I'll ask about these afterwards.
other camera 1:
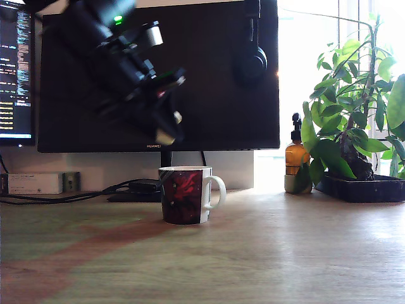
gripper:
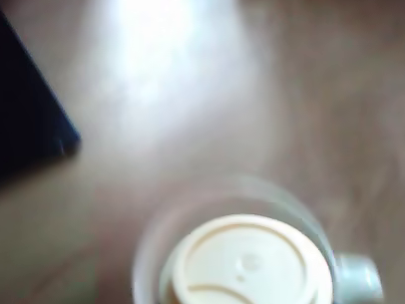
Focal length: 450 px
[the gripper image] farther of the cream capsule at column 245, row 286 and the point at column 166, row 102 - The point at column 166, row 102
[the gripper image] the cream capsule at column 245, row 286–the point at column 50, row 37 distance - 325 mm
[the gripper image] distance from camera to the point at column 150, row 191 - 295 mm
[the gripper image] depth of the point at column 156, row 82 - 344 mm
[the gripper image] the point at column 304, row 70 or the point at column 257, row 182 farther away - The point at column 304, row 70
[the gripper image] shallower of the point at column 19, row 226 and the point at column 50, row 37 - The point at column 19, row 226
